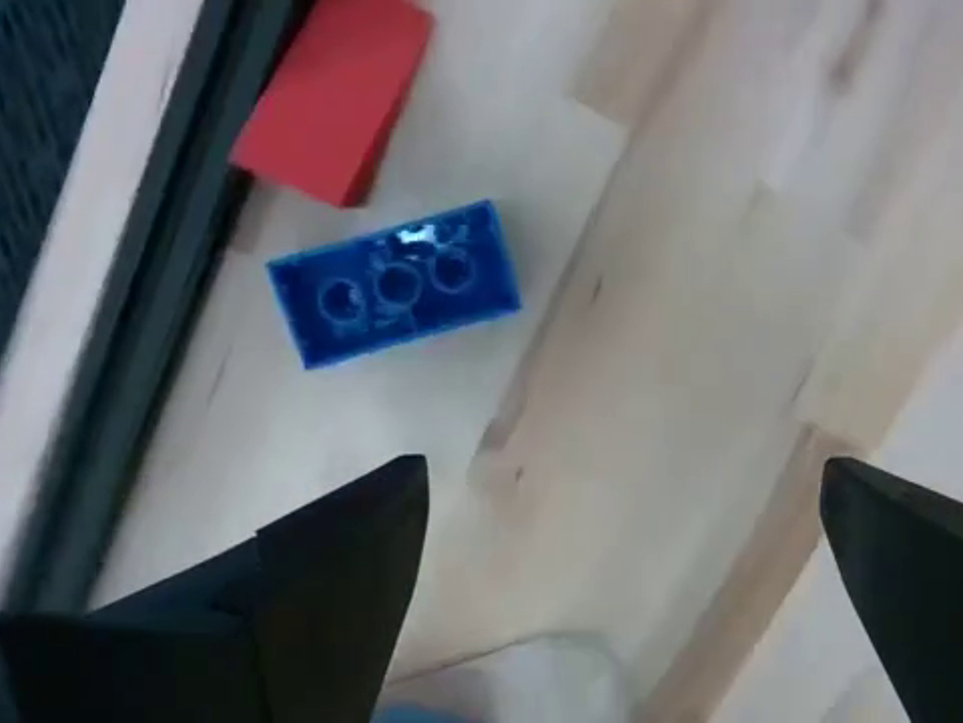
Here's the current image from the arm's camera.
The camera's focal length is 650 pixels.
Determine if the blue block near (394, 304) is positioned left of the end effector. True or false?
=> True
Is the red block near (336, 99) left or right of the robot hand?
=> left
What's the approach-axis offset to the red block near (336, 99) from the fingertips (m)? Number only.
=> 0.079
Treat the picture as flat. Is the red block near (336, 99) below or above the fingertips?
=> Above
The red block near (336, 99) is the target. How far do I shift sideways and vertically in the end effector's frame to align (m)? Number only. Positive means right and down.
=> [-0.069, -0.063]
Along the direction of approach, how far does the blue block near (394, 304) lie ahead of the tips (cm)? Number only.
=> 7.4
